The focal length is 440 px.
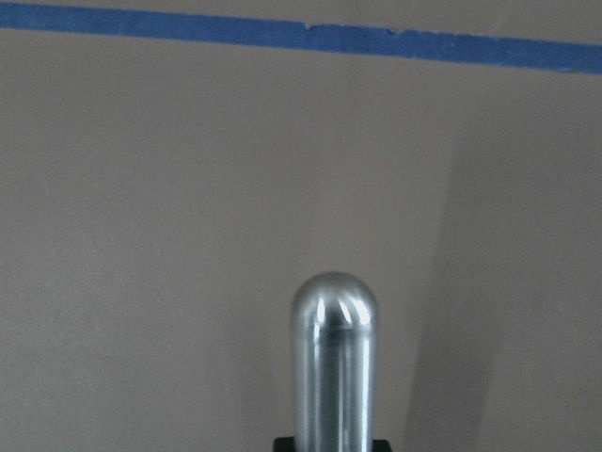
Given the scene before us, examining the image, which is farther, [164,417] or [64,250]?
[164,417]

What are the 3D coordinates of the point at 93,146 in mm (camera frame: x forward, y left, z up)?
(191, 91, 36)

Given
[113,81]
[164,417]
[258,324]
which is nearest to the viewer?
[113,81]

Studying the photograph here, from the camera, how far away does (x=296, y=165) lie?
0.18m

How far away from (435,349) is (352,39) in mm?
136

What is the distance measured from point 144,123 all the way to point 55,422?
0.17m

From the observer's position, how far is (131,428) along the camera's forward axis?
0.765 ft

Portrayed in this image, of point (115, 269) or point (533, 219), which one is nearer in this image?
point (533, 219)

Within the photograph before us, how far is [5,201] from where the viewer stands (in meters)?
0.20

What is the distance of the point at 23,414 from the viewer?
0.24m

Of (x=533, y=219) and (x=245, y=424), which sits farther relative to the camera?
(x=245, y=424)

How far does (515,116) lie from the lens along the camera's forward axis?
16.7 cm

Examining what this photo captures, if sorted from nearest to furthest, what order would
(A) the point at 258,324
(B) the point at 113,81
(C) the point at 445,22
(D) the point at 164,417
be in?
1. (C) the point at 445,22
2. (B) the point at 113,81
3. (A) the point at 258,324
4. (D) the point at 164,417

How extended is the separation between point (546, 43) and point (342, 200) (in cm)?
9.4

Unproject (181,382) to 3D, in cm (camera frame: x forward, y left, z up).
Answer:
(22.0, 6.1, -7.8)

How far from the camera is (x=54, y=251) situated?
0.21 meters

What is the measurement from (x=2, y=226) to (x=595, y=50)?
0.26m

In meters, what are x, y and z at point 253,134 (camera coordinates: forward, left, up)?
(0.181, 0.020, 0.039)

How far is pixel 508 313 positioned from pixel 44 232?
0.21 metres

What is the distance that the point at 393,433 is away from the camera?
21.1 cm

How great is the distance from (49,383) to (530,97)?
26.6 centimetres

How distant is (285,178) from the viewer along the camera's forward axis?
18.4 cm

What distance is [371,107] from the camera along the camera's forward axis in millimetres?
172
